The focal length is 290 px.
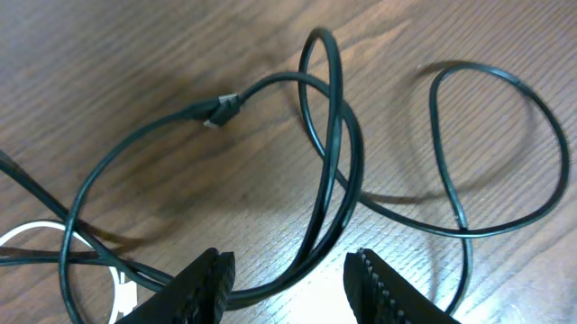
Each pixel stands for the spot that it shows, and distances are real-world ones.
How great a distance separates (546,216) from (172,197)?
0.245 m

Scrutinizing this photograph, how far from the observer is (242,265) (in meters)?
0.179

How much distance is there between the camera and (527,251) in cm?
19.1

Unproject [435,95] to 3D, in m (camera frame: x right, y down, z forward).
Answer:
(0.097, -0.045, 0.196)

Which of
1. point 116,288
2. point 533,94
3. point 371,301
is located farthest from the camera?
point 533,94

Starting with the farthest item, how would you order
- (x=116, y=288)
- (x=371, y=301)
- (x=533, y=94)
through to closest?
(x=533, y=94), (x=116, y=288), (x=371, y=301)

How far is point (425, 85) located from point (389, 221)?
0.095 m

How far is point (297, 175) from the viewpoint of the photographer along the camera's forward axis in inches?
7.32

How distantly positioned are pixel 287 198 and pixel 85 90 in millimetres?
144

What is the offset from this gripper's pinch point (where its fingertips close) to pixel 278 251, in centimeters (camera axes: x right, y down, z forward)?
(-0.7, 2.2, 8.6)

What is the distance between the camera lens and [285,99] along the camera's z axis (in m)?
0.190

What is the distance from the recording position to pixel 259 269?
18.0cm

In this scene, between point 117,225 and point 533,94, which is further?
point 533,94

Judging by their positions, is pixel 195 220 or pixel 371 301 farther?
pixel 195 220

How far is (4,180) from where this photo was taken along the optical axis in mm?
175

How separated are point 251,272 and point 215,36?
15.2 cm

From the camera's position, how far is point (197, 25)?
7.50 inches

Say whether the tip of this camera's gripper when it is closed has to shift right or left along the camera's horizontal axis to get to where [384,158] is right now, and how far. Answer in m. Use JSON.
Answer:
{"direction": "right", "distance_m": 0.062}

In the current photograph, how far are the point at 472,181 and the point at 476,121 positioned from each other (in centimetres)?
4.0

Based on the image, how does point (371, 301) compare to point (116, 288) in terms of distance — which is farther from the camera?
point (116, 288)

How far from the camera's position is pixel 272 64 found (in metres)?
0.191

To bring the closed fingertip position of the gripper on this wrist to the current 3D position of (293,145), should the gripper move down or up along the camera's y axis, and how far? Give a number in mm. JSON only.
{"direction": "up", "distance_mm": 45}

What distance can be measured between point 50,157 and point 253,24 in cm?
15.2

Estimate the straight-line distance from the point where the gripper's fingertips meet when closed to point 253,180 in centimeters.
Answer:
9.4

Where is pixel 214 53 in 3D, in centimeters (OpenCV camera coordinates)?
(-5.0, -7.1, 19.0)

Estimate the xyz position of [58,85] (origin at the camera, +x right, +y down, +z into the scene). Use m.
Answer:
(-0.146, -0.049, 0.182)

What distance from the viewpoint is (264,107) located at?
188mm
